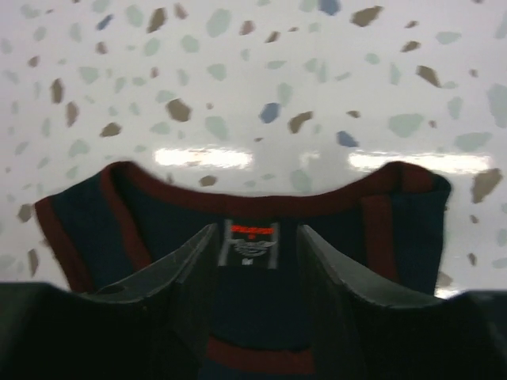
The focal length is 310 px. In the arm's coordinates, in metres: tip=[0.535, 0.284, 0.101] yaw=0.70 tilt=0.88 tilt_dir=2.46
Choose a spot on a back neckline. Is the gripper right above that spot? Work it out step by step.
Back neckline: pixel (261, 202)
Spot straight below the gripper: (281, 218)
Gap right in the image: about -0.015 m
Gap up in the image: about 0.012 m
Image right, in the arm's axes = (cos(yaw), sin(yaw)) = (cos(0.70), sin(0.70)) = (0.765, 0.644)
Image up, in the arm's axes = (-sin(yaw), cos(yaw)) = (-0.644, 0.765)
Move = gap right * image right + gap up * image up = -0.015 * (0.765, 0.644) + 0.012 * (-0.644, 0.765) = (-0.019, 0.000) m
Target = tip + move = (0.535, 0.284) + (-0.019, 0.000) = (0.516, 0.284) m
Length of the move = sqrt((-0.019)^2 + 0.000^2) = 0.019 m
Lined up (within 0.02 m)? 0.019 < 0.02, so yes
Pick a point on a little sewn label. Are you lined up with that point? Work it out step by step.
Little sewn label: pixel (250, 241)
Spot straight below the gripper: (281, 218)
Gap right in the image: about -0.023 m
Gap up in the image: about -0.018 m
Image right, in the arm's axes = (cos(yaw), sin(yaw)) = (cos(0.70), sin(0.70)) = (0.765, 0.644)
Image up, in the arm's axes = (-sin(yaw), cos(yaw)) = (-0.644, 0.765)
Move = gap right * image right + gap up * image up = -0.023 * (0.765, 0.644) + (-0.018) * (-0.644, 0.765) = (-0.006, -0.029) m
Target = tip + move = (0.535, 0.284) + (-0.006, -0.029) = (0.529, 0.255) m
Length of the move = sqrt((-0.006)^2 + (-0.029)^2) = 0.030 m
Lined up (within 0.02 m)? 0.030 >= 0.02, so no
